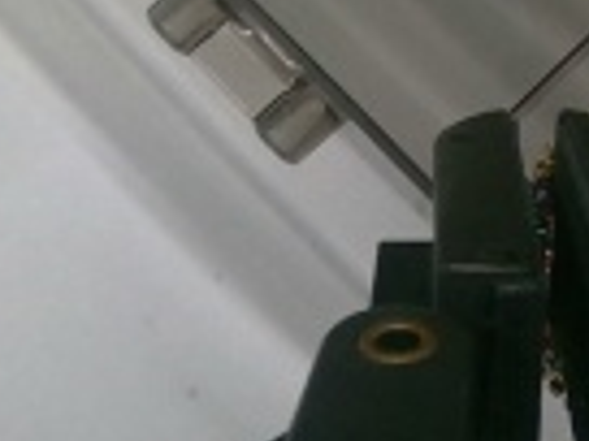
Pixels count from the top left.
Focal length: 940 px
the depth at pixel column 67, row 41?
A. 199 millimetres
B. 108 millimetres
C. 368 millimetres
A. 199 millimetres
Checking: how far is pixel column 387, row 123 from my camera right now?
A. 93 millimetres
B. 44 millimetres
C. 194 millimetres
C. 194 millimetres
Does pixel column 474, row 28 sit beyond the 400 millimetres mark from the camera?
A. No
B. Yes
A. No
